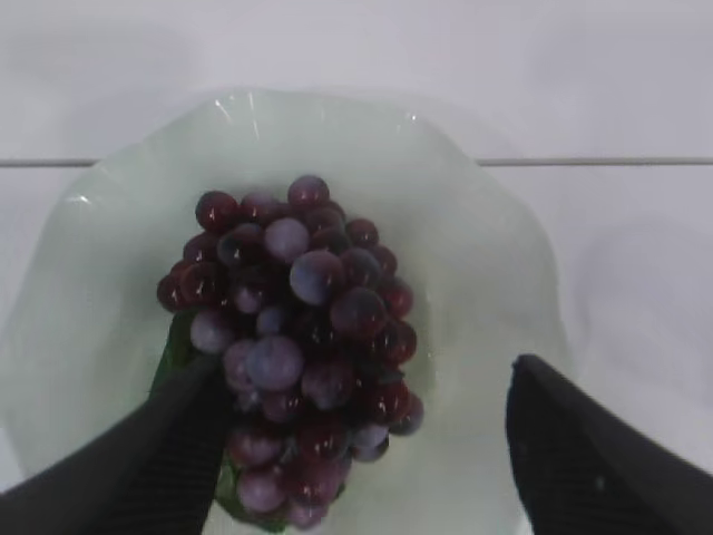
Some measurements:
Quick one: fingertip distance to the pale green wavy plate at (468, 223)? 13.8 cm
